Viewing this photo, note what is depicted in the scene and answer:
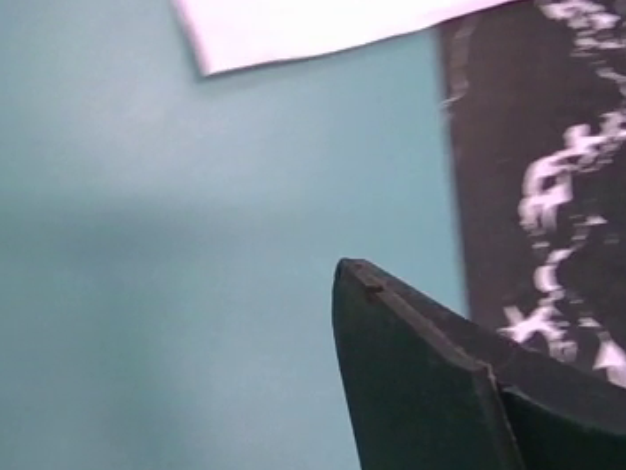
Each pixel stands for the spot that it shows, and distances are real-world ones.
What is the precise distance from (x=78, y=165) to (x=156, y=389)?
0.282 ft

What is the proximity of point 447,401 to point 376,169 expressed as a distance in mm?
198

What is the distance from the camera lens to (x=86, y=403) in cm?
27.2

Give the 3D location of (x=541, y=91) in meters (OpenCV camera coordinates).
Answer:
(0.083, -0.054, 0.306)

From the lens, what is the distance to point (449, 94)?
0.974 feet

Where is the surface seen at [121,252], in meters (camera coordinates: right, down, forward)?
(-0.069, 0.007, 0.271)

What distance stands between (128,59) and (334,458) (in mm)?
165

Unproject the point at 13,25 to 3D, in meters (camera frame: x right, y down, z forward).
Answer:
(-0.106, -0.074, 0.255)

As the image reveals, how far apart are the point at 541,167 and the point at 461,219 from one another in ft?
0.12

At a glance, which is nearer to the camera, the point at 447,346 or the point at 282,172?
the point at 447,346

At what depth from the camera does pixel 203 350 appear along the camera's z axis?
0.28 metres

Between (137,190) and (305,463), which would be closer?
(137,190)

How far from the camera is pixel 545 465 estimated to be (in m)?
0.08

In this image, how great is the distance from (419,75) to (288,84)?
0.05 m

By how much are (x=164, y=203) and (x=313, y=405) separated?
9.3 centimetres

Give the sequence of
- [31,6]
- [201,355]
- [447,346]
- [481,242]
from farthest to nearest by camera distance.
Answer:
[481,242]
[201,355]
[31,6]
[447,346]

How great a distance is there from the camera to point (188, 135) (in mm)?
274

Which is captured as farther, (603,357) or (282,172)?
(603,357)

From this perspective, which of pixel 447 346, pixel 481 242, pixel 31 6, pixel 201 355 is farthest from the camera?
pixel 481 242

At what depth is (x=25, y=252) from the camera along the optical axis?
262 mm

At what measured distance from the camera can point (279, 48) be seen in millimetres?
277

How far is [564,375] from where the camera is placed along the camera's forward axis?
0.10m

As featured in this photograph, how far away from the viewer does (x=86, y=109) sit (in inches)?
10.37
